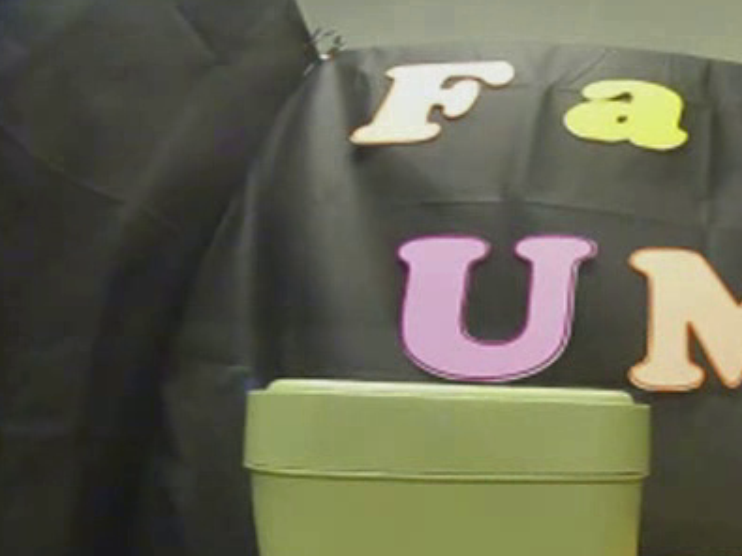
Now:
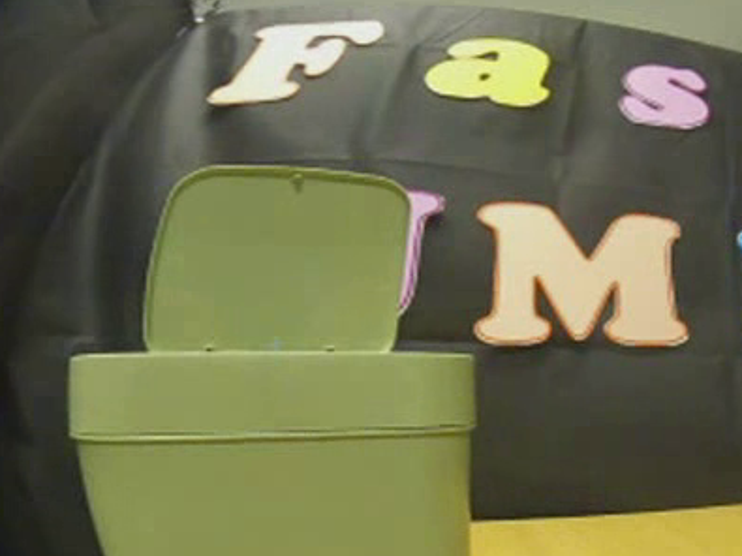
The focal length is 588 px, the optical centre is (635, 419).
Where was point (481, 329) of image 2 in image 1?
[636, 375]
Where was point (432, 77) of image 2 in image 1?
[571, 120]
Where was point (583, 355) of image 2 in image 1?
[737, 402]
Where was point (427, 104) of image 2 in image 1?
[569, 147]
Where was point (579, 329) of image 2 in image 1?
[732, 376]
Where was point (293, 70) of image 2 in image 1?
[432, 111]
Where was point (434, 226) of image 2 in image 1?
[587, 271]
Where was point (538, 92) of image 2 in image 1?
[676, 135]
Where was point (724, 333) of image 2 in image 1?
out of view
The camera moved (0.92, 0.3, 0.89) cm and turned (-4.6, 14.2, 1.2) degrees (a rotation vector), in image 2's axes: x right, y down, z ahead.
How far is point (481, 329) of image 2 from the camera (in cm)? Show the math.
In image 1: (636, 375)
Lens distortion: too large to triangulate
Estimated depth ≈ 86.2 cm
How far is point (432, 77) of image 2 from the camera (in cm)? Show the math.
In image 1: (571, 120)
Lens distortion: too large to triangulate
Estimated depth ≈ 82.3 cm
